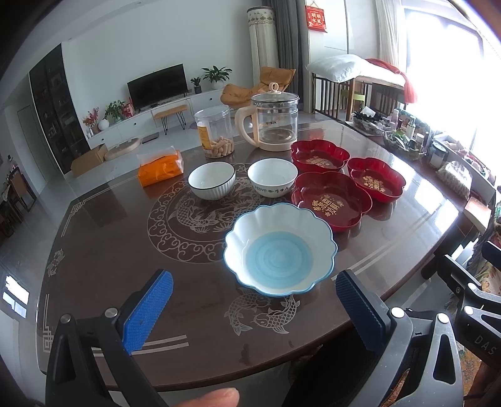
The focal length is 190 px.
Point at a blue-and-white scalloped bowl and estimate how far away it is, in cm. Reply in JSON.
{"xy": [281, 249], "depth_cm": 33.1}
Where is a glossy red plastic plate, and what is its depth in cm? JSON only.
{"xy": [331, 194], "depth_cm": 42.5}
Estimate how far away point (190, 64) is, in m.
2.016
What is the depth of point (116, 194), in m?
0.531
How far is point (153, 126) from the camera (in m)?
2.304
